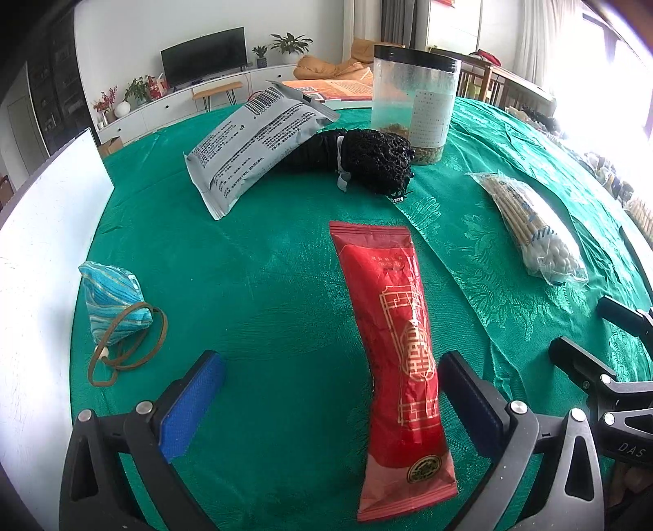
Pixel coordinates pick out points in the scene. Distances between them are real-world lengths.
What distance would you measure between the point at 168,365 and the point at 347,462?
0.100 meters

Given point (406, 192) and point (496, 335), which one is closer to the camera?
point (496, 335)

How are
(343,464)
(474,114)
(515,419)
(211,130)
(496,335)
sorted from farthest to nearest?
(474,114)
(211,130)
(496,335)
(343,464)
(515,419)

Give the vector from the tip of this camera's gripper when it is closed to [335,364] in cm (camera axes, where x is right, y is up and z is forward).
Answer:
(0.3, -0.4, -1.8)

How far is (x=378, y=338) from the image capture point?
0.298 feet

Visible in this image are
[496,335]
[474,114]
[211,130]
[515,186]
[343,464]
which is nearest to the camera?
[343,464]

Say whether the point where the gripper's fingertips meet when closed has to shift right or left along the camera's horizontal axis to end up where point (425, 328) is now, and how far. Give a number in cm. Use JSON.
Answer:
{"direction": "right", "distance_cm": 3.6}

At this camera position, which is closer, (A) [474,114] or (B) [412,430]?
(B) [412,430]

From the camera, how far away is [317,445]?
0.090 m

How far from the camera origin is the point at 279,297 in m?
0.134

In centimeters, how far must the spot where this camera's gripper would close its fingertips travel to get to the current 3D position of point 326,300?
2.5

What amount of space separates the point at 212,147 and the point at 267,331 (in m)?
0.162

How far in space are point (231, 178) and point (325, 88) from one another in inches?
12.00

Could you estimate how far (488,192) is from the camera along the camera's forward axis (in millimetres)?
183

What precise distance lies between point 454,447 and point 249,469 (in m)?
0.091

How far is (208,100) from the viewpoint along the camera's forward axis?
1.759m

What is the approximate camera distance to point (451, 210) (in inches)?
7.04

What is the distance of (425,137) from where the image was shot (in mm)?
195

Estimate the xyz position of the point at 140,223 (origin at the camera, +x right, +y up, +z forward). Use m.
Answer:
(-0.171, 0.052, 0.176)

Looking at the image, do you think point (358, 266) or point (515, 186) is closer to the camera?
point (358, 266)

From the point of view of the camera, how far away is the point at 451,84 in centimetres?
15.4

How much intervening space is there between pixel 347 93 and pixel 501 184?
0.961ft

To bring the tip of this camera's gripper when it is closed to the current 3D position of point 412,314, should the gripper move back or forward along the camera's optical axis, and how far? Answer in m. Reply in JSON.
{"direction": "back", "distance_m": 0.040}

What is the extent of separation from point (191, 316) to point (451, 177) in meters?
0.245

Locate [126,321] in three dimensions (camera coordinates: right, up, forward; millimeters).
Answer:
(-105, -21, 98)

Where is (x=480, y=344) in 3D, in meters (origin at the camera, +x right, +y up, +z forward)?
(0.081, -0.034, 0.115)

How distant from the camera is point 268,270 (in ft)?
0.473
